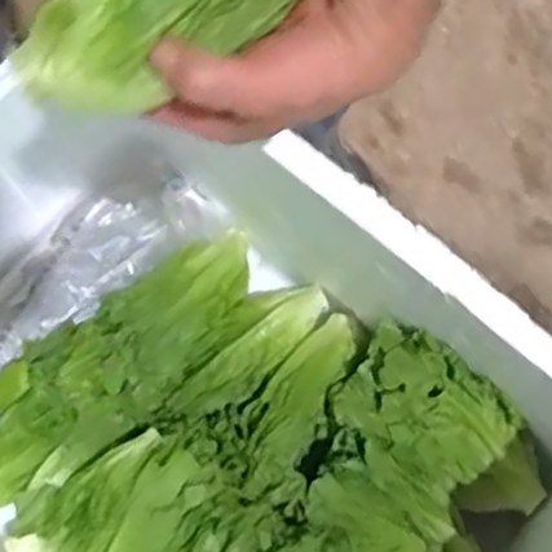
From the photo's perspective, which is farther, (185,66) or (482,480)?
(482,480)

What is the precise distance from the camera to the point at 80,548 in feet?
2.35

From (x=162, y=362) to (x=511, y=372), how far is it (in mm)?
312

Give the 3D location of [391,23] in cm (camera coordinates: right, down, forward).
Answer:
(5.3, -11.7, 36.8)

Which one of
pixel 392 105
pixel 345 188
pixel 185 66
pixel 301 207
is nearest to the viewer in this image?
pixel 185 66

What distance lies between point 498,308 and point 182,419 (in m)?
0.33

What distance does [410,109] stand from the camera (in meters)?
0.98

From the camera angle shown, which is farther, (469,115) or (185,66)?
(469,115)

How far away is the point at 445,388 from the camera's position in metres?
0.70

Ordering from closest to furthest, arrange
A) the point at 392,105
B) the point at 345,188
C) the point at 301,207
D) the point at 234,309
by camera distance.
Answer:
1. the point at 345,188
2. the point at 301,207
3. the point at 234,309
4. the point at 392,105

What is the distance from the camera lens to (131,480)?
0.73 metres

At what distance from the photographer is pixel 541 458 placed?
0.71m

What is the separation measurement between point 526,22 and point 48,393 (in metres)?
0.73

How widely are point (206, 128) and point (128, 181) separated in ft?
1.50

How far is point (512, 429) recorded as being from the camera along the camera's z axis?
68.8cm

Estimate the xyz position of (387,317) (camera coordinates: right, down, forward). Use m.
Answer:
(0.101, 0.038, 0.736)

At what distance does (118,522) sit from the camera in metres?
0.71

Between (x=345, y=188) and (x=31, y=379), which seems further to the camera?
(x=31, y=379)

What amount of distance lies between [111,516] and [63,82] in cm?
46.4

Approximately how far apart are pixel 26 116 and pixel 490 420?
0.47 meters

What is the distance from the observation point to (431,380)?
702 mm

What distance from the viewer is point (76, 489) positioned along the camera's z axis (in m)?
0.72

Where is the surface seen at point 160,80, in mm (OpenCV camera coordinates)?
(-53, -90, 371)
